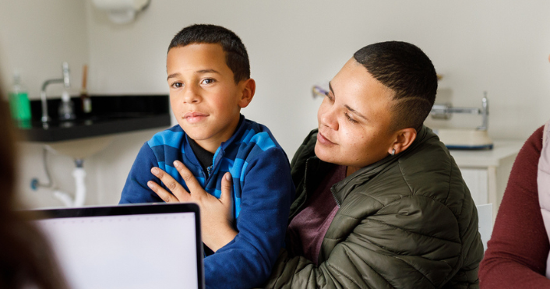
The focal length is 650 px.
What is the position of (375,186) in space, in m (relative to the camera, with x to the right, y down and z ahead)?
(0.21, 0.09, 1.34)

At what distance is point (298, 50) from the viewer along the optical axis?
3.35 meters

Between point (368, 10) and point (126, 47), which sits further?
point (126, 47)

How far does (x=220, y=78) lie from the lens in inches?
58.0

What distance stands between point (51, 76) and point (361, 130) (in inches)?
111

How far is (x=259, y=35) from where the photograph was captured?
344 cm

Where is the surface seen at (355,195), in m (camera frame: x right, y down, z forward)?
(0.17, 0.11, 1.35)

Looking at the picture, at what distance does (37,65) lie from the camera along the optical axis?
3.68 metres

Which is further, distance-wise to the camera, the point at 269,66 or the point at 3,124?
the point at 269,66

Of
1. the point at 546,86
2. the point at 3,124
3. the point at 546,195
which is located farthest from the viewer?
the point at 546,86

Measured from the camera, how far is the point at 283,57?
11.1 ft

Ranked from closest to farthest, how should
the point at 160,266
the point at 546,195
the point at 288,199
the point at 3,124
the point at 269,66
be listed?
the point at 3,124 → the point at 160,266 → the point at 546,195 → the point at 288,199 → the point at 269,66

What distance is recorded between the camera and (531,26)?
277 cm

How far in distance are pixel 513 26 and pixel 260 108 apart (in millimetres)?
1356

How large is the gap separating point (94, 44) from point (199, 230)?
11.3ft

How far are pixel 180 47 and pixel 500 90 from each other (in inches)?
72.8

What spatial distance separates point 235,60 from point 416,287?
0.66 meters

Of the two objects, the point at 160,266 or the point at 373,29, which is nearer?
the point at 160,266

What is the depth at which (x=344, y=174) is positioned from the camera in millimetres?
1509

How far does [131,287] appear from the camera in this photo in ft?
2.56

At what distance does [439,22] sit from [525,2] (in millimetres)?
387

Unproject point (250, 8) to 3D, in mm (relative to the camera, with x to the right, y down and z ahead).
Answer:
(-128, -721, 3458)

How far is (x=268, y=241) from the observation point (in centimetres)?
121
